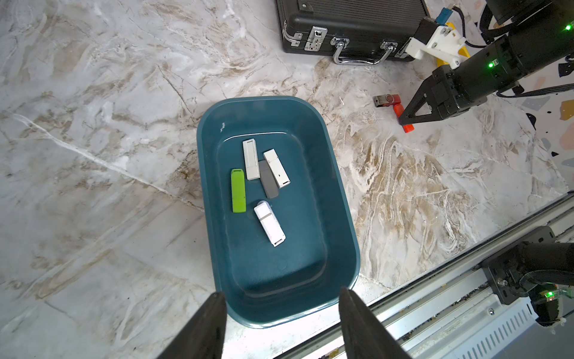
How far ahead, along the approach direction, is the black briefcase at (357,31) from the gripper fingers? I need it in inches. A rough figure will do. The approach depth from the fingertips to the black briefcase at (357,31) is about 14 inches.
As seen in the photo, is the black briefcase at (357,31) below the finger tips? No.
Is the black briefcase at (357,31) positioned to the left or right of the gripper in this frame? Relative to my fingers, the black briefcase at (357,31) is on my right.
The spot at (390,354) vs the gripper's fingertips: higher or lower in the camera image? The spot at (390,354) is lower in the camera image.
